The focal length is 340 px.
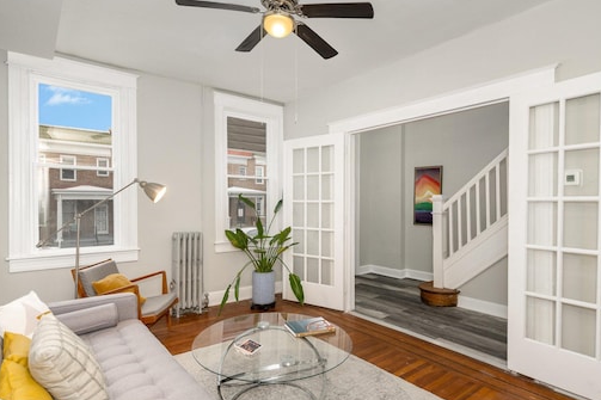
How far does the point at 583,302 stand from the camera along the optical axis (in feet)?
7.36

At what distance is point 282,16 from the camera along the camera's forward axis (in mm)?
2160

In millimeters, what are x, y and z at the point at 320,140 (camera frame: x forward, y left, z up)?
(4409, -269, 762)

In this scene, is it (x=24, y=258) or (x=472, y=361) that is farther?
(x=24, y=258)

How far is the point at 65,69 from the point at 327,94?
9.26 ft

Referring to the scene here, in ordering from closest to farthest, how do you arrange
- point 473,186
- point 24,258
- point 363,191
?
point 24,258
point 473,186
point 363,191

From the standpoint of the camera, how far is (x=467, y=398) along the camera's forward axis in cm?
228

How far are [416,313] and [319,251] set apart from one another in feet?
4.65

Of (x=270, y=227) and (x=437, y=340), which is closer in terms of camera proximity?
(x=437, y=340)

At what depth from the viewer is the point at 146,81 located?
407cm

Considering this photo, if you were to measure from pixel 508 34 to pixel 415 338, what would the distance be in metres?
2.84

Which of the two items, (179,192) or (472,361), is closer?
(472,361)

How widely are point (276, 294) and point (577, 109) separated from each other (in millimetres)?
3983

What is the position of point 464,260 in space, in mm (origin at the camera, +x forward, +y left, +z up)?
(4354, -2145, -799)

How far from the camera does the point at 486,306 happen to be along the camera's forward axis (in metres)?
4.07

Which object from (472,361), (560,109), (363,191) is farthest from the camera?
(363,191)

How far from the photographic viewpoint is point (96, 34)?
3.17 m

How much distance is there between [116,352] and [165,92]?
305cm

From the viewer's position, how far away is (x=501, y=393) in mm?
2324

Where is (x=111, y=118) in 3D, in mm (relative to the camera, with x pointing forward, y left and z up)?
(3917, 2065, 889)

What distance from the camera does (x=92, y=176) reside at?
12.5 ft

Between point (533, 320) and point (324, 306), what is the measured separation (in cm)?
237

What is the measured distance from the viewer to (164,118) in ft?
13.7
